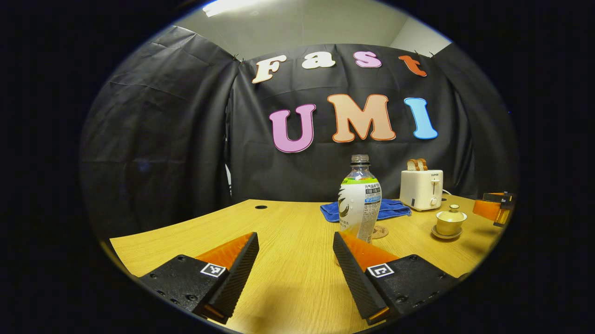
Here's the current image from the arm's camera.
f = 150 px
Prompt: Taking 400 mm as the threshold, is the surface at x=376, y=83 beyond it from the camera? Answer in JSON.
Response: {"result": true}

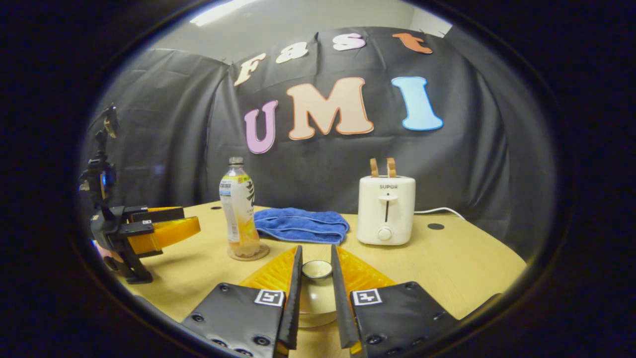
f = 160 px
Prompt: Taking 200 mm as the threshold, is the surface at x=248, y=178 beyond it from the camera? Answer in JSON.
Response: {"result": true}

